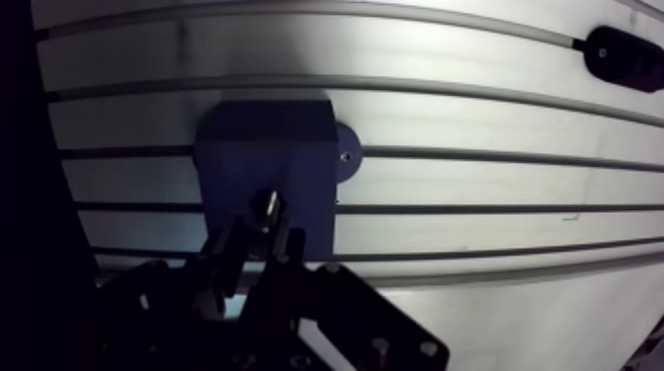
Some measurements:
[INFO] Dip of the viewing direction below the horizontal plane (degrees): 60
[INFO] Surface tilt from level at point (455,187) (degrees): 0
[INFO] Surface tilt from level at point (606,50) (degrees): 23
